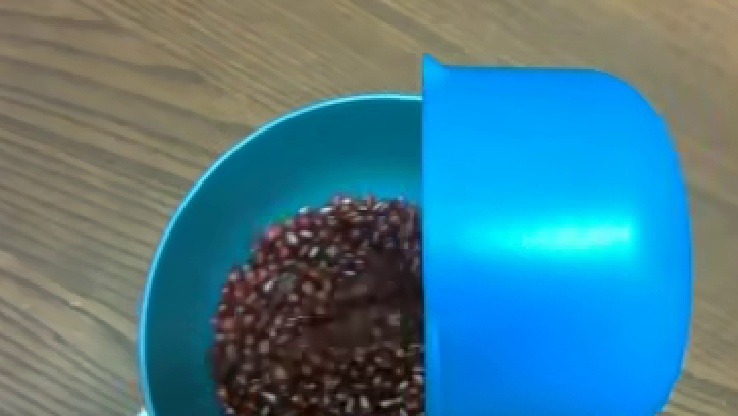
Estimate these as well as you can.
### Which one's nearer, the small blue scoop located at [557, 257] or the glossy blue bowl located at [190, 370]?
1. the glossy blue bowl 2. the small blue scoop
2. the small blue scoop

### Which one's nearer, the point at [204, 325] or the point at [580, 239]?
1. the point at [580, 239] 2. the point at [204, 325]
1. the point at [580, 239]

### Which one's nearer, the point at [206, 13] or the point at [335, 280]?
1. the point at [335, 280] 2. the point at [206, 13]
1. the point at [335, 280]

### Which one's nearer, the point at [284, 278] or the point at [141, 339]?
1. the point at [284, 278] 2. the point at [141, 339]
2. the point at [141, 339]

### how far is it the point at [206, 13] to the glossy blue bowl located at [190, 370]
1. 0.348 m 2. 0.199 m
2. 0.199 m

